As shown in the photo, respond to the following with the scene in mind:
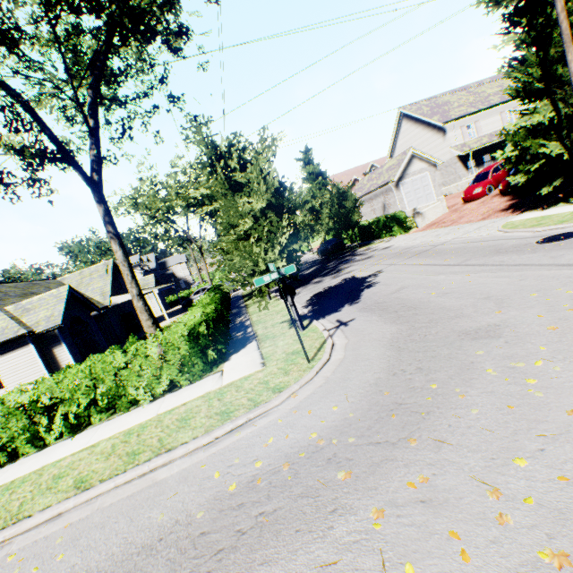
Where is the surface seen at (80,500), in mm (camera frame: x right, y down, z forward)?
(-3542, 3681, 4918)

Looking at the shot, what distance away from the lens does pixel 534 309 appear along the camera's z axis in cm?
547

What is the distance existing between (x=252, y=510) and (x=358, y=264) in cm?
1605

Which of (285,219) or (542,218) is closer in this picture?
(285,219)

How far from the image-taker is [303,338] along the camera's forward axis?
844 centimetres

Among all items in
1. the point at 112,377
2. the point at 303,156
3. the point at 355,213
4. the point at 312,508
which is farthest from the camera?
the point at 303,156

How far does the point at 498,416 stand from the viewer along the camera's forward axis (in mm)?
3459

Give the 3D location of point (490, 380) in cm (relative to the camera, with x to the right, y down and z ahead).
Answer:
(291, 134, 410)

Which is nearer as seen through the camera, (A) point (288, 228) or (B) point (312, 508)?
(B) point (312, 508)

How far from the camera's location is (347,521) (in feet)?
9.61

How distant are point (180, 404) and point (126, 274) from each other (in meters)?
9.02

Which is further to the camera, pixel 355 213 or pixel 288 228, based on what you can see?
pixel 355 213

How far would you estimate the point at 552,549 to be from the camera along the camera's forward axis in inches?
85.0

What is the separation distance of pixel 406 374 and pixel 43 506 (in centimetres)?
683

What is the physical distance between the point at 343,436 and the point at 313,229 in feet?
103

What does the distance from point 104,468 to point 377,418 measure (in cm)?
529

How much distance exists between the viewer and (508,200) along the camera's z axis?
57.8 ft

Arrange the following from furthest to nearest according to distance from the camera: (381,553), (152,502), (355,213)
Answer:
(355,213)
(152,502)
(381,553)

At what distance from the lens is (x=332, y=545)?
2770mm

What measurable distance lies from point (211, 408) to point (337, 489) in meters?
3.74

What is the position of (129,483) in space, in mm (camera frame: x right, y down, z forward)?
(-2746, 3435, 5008)

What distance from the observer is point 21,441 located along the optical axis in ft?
24.5

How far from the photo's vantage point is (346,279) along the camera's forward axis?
15008mm
